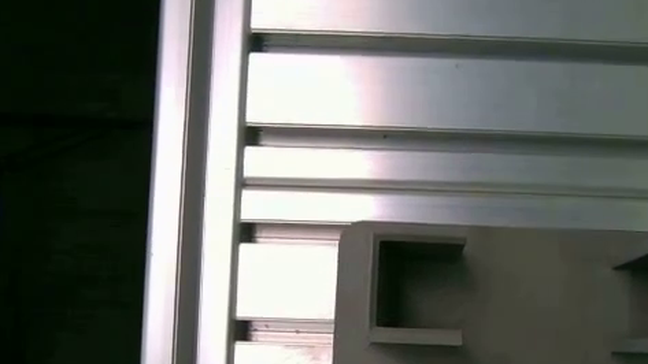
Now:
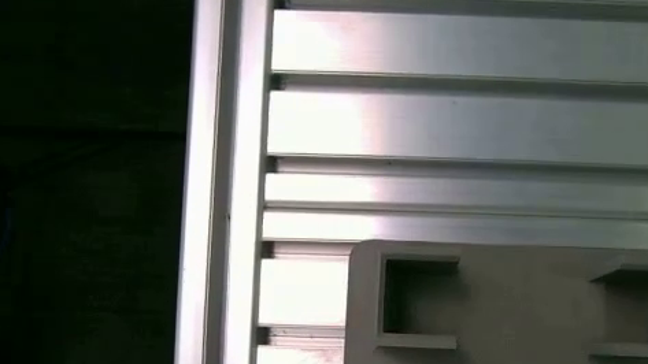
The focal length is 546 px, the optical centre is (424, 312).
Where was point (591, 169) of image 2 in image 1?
[613, 141]
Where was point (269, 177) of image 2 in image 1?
[248, 150]
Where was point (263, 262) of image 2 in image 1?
[242, 246]
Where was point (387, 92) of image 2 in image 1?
[381, 55]
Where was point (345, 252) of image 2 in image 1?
[335, 236]
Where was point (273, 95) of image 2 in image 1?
[253, 57]
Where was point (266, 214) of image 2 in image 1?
[245, 192]
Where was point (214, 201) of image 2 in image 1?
[186, 178]
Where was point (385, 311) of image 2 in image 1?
[379, 302]
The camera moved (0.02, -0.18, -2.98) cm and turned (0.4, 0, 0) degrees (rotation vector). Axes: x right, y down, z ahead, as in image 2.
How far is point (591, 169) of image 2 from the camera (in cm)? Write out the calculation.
Match in image 1: (613, 141)
Lens distortion: small
Without the rotation = (613, 141) rotated by (-0.4, 0, 0) degrees = (613, 145)
Disparity in y = 145 - 169 = -24 px
Pixels from centre = 145 - 312 = -167 px
Depth = (focal length × move down - pixels from centre × move ahead) / disparity = (546 × (-0.18) - (-167) × (-2.98)) / (-24) = (-98.28 - 497.66) / (-24) = -595.94 / (-24) = 24.8 cm
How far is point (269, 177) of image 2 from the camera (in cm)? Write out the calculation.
Match in image 1: (248, 150)
Lens distortion: small
Without the rotation = (248, 150) rotated by (-0.4, 0, 0) degrees = (248, 154)
Disparity in y = 154 - 177 = -23 px
Pixels from centre = 154 - 312 = -158 px
Depth = (focal length × move down - pixels from centre × move ahead) / disparity = (546 × (-0.18) - (-158) × (-2.98)) / (-23) = (-98.28 - 470.84) / (-23) = -569.12 / (-23) = 24.7 cm
